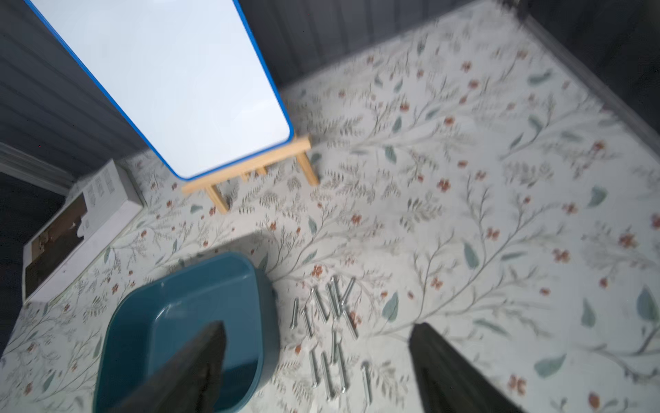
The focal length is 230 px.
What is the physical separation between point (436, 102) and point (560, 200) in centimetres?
20.7

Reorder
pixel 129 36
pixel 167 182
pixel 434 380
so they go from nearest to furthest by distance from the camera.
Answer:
pixel 434 380
pixel 129 36
pixel 167 182

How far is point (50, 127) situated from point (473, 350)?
0.925 metres

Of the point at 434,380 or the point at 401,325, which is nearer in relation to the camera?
the point at 434,380

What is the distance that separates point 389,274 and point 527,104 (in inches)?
11.83

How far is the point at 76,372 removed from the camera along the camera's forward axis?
398 millimetres

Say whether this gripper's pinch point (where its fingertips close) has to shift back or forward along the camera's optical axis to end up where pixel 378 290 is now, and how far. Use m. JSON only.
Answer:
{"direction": "forward", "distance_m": 0.201}

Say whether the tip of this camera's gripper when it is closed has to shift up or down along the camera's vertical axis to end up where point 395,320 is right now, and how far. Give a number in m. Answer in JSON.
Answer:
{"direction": "down", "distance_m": 0.081}

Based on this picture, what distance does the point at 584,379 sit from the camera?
0.211 m

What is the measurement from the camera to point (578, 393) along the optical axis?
0.208 m

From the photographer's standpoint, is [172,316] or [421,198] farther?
[172,316]

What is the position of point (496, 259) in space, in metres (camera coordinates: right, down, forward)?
(0.204, 0.061, 0.268)

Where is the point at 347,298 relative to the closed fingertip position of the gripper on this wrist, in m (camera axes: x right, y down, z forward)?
(0.033, 0.067, 0.210)

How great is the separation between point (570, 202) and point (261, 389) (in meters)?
0.426

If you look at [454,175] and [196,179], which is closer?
[454,175]

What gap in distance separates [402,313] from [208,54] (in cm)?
36.3

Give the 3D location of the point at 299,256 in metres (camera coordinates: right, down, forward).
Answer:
(-0.033, 0.076, 0.351)

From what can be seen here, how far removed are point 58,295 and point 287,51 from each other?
0.690m

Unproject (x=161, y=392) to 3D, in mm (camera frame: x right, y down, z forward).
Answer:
(-42, 46, 61)

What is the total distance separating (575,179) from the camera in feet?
0.897

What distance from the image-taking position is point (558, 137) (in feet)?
0.976

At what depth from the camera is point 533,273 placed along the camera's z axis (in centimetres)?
25.2

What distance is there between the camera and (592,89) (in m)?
0.310

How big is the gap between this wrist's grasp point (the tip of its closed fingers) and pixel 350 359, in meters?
0.221

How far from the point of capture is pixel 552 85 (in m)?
0.327

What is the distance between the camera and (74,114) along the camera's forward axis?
1.767 ft

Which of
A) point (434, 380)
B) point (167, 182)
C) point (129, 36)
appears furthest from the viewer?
point (167, 182)
